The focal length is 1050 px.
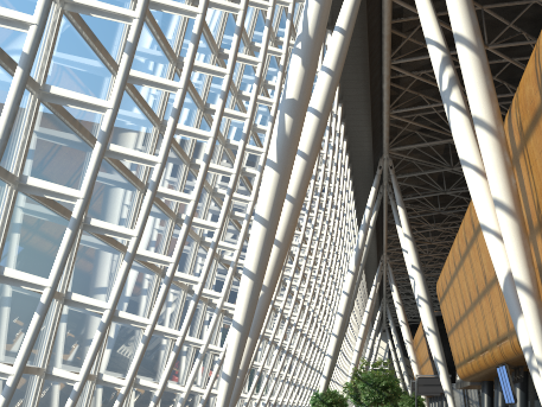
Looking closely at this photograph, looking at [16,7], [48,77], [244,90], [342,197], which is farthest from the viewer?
[342,197]

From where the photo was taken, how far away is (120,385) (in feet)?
58.8

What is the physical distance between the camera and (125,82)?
13.2m

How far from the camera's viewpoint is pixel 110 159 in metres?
16.4

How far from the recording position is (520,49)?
47.4 m

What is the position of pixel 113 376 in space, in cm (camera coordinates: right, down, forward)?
(-290, 315, 1925)

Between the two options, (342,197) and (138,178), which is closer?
(138,178)

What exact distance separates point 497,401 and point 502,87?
56.6ft

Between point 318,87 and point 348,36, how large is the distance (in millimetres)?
1579

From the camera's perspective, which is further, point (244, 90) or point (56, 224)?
point (244, 90)

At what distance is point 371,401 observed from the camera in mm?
53577

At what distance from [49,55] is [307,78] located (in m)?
9.36

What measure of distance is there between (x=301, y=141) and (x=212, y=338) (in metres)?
6.24

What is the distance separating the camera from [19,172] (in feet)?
42.9

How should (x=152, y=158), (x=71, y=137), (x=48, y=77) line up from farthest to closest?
(x=152, y=158), (x=71, y=137), (x=48, y=77)

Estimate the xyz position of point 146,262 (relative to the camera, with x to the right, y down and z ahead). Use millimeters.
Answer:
(-2280, 1105, 19649)

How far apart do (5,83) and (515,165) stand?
41.8ft

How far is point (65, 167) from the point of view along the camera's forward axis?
14.8 meters

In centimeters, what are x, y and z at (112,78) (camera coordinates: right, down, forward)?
(-226, -173, 1597)

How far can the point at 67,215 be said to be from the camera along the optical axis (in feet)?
49.1

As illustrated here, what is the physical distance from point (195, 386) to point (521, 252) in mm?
10020

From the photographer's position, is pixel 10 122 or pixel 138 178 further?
pixel 138 178

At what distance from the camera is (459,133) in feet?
83.2
